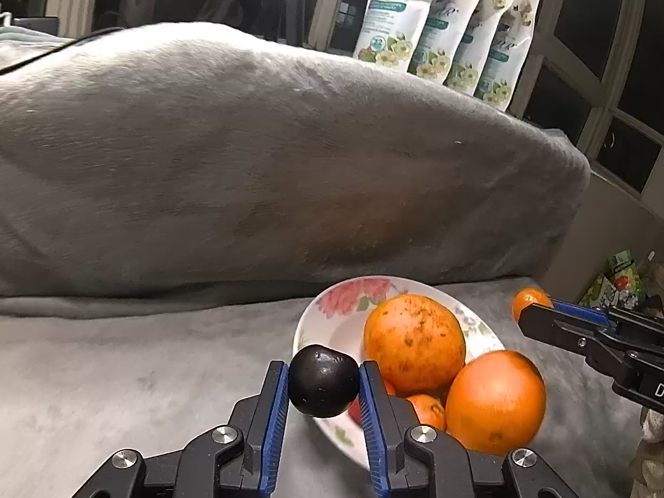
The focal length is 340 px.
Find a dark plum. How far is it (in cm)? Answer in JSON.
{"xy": [323, 382], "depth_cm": 10.9}
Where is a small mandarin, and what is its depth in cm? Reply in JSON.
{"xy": [426, 411], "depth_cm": 18.8}
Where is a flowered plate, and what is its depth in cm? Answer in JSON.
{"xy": [330, 299], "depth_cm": 25.5}
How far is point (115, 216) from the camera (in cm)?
17.8
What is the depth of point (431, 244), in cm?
31.3
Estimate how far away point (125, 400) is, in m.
0.180
